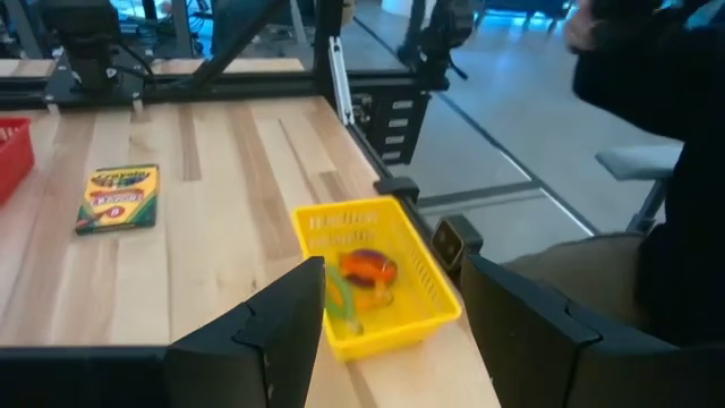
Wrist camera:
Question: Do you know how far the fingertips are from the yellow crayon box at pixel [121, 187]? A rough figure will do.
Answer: Around 43 cm

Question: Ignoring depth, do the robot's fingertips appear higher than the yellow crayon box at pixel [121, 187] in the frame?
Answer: No

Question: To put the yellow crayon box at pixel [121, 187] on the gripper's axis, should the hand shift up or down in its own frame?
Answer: Down

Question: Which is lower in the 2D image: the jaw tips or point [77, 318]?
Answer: Point [77, 318]

